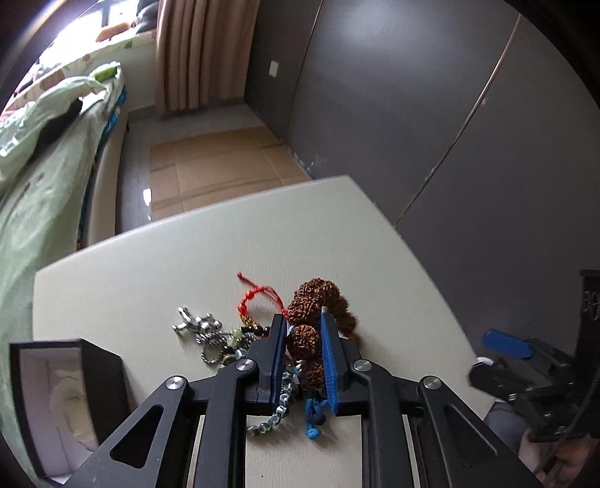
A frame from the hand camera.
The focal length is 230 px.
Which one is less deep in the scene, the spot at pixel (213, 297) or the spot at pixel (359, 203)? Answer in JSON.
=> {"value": "spot at pixel (213, 297)"}
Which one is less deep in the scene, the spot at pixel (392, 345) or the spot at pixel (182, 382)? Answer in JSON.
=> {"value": "spot at pixel (182, 382)"}
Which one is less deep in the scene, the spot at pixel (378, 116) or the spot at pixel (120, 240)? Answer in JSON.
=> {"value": "spot at pixel (120, 240)"}
